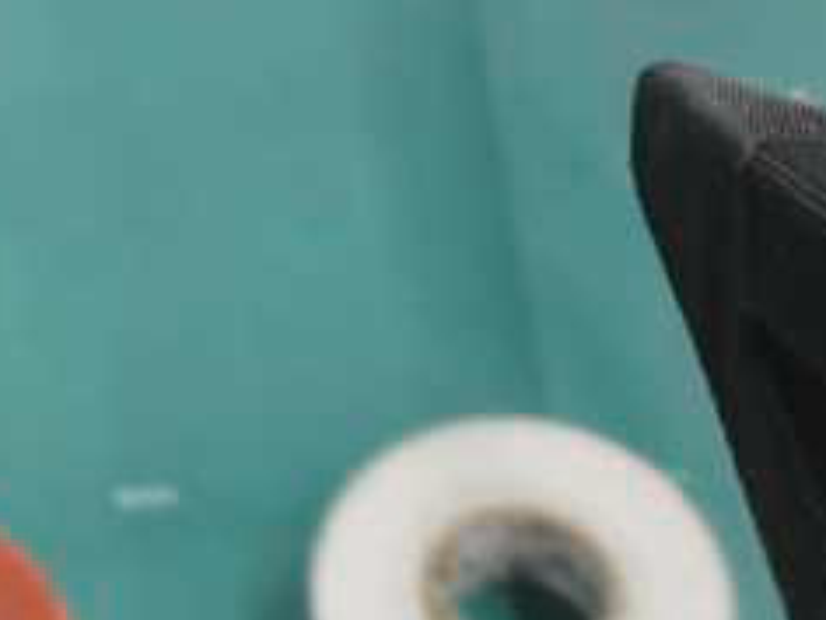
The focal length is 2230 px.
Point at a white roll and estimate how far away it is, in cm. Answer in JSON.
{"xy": [481, 502], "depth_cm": 42.9}
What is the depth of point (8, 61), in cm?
55.2
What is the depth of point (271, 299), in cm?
49.4
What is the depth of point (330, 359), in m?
0.482
